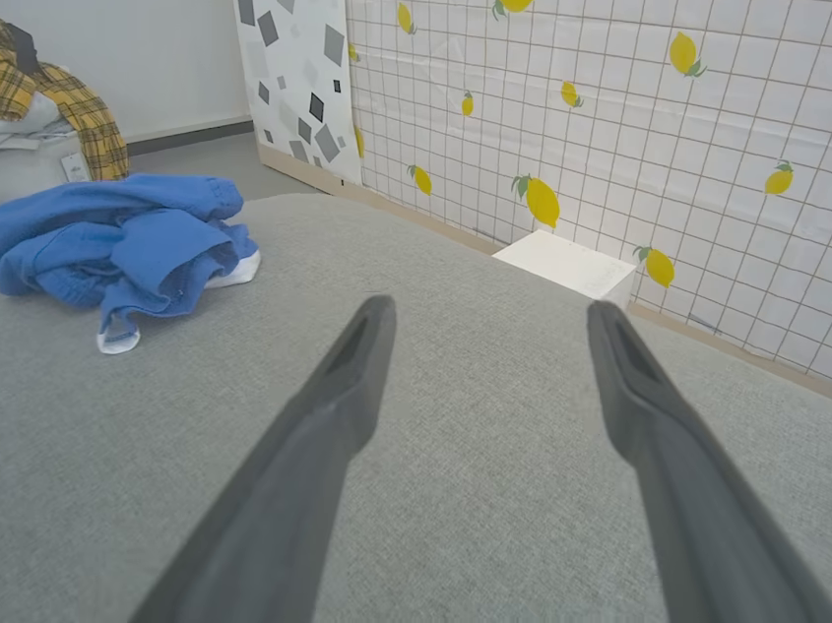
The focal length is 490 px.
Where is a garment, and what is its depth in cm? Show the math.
Location: (114, 244)
Opposite edges: (8, 295), (231, 224)
Size in pixels = sqrt((231 - 8)^2 + (295 - 224)^2) = 234 px
Real size ≈ 17.2 cm
Depth = focal length * real size / size in pixels = 490 * 17.2 / 234 = 36.0 cm
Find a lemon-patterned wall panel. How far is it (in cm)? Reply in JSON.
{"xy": [731, 112], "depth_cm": 70.3}
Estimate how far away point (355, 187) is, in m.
1.384
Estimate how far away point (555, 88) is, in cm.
86.4
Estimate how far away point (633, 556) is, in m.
0.210
